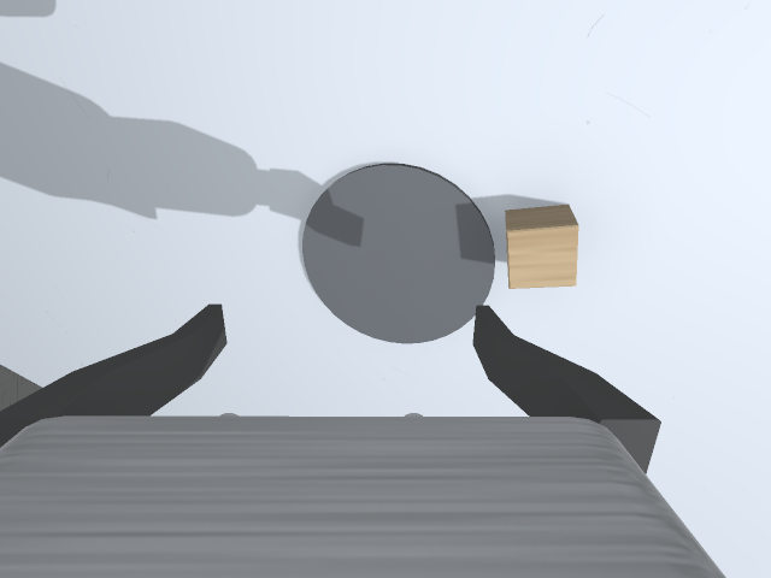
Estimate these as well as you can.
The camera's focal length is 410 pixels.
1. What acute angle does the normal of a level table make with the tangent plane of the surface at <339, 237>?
90°.
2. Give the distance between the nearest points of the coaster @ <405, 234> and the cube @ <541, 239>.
0.6 centimetres.
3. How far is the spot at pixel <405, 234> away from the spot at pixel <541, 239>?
6.7 centimetres.
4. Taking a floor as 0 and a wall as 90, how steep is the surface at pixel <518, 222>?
90°.
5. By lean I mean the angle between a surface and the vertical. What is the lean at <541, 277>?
90°.
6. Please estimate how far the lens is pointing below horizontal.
58°.
